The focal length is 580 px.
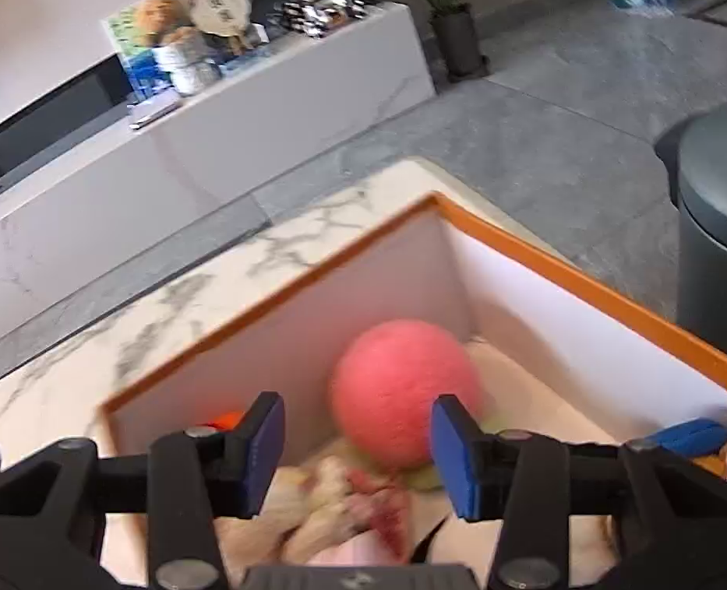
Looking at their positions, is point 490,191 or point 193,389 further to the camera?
point 490,191

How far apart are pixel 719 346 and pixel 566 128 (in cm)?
95.4

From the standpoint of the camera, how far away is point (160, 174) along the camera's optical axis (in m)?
1.451

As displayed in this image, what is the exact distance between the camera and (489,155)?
1.341 metres

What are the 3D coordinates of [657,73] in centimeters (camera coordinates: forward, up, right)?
(139.3, 60.6, 81.7)

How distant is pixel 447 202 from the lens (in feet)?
1.000

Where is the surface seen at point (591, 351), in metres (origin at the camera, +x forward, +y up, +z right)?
(0.261, -0.027, 0.107)

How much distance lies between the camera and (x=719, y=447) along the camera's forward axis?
7.24 inches

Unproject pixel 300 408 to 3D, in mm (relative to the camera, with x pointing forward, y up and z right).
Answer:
(331, -65, -36)

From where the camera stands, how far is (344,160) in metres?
1.538

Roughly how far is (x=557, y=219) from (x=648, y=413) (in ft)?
2.997

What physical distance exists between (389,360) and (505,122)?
1.288 metres

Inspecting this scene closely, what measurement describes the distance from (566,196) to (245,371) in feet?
3.266

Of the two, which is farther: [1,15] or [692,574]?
[1,15]

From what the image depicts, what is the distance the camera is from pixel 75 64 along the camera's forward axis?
143.0 centimetres

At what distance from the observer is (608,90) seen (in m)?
1.393

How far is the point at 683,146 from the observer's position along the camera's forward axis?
1.565 ft

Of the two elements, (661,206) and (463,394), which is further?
(661,206)

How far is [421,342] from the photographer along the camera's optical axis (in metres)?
0.296

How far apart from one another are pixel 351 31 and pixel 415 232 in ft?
4.350

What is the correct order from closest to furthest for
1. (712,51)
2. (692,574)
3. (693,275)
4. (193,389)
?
1. (692,574)
2. (193,389)
3. (693,275)
4. (712,51)

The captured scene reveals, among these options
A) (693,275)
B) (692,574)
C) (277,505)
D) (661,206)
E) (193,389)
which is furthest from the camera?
(661,206)

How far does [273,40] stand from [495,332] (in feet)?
4.885
